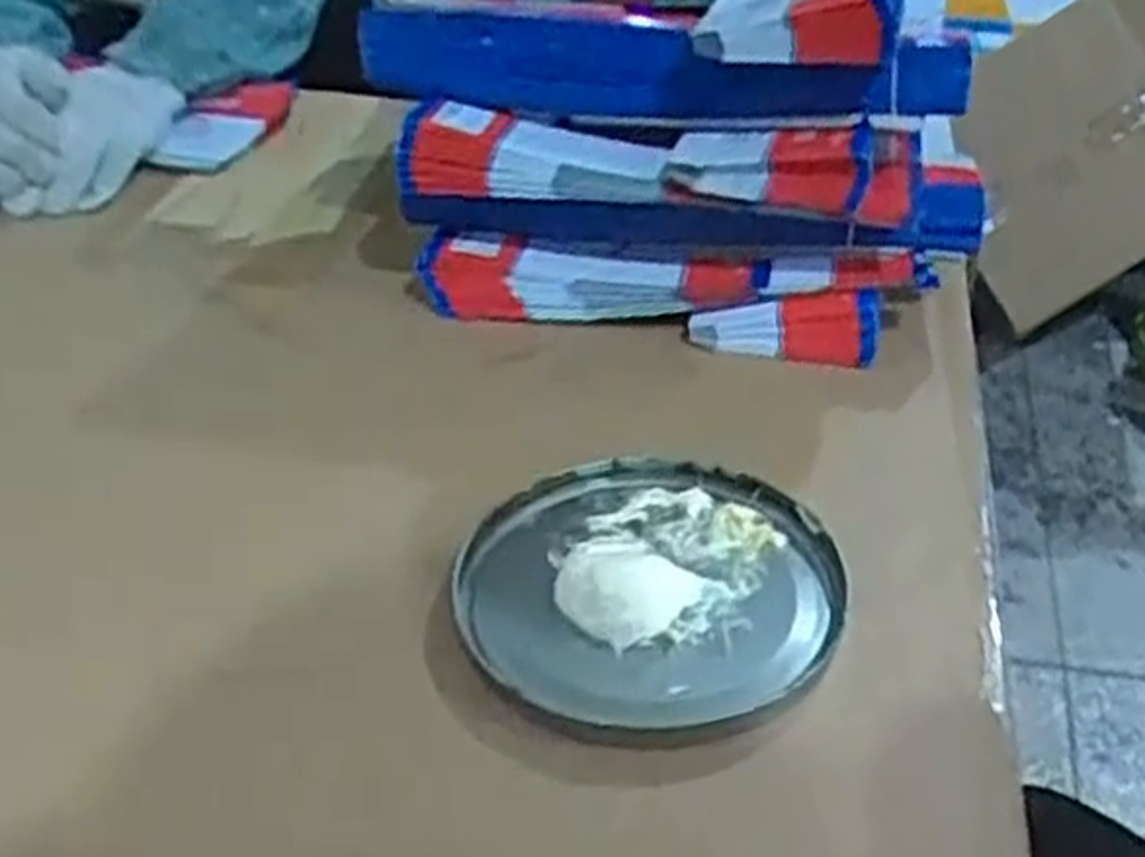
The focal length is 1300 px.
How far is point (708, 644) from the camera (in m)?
0.570
